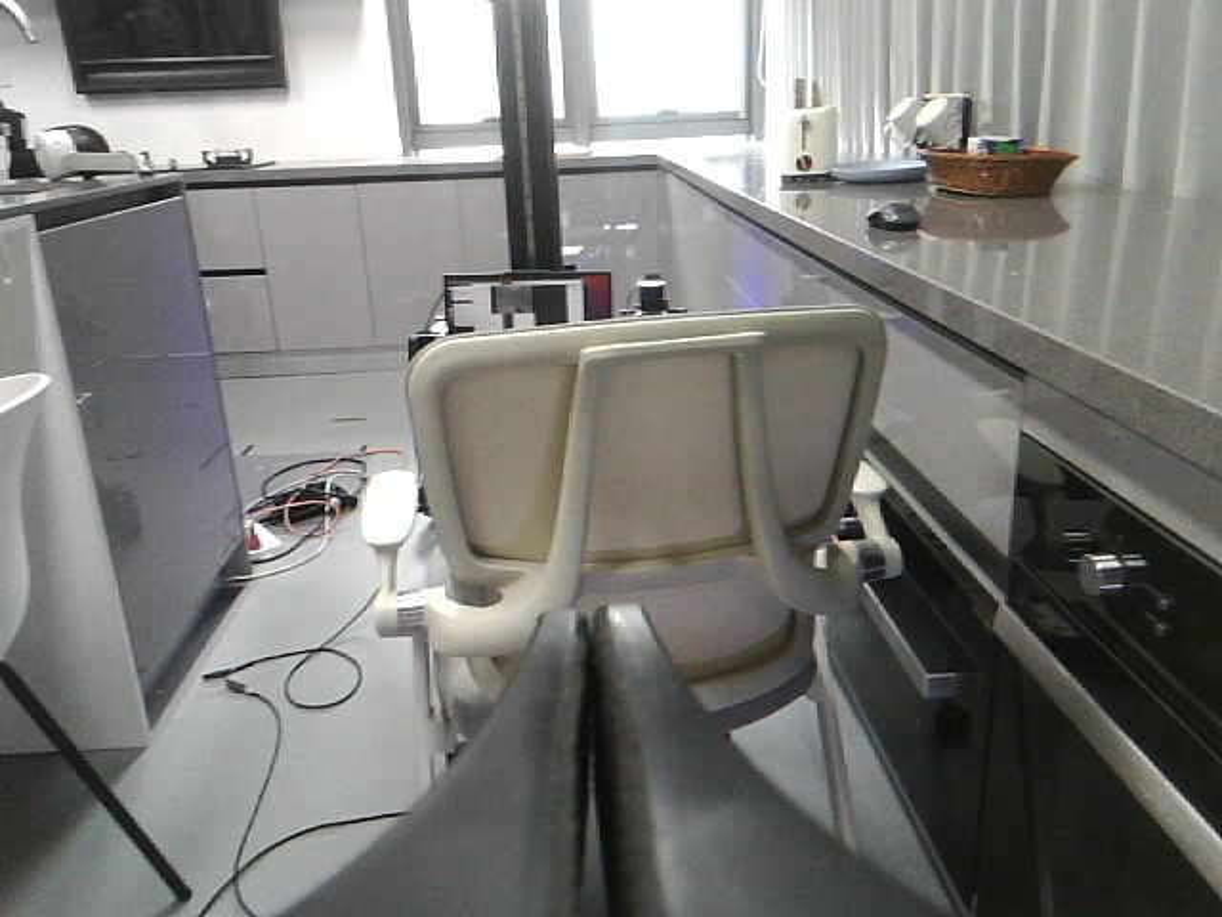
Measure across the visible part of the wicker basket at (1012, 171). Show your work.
Real size ≈ 23.7 cm
Edge pixels: (930, 171), (1060, 171)
Size in pixels = 1060 − 930 = 130 px
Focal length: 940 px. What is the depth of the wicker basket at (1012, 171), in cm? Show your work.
Distance from the camera = focal length × real size / size in pixels = 940 × 23.7 / 130 = 171.4 cm
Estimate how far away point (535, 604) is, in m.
0.863
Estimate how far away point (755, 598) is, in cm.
94.7
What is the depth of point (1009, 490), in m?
0.884
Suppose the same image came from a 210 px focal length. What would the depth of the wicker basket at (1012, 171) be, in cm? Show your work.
Distance from the camera = focal length × real size / size in pixels = 210 × 23.7 / 130 = 38.3 cm
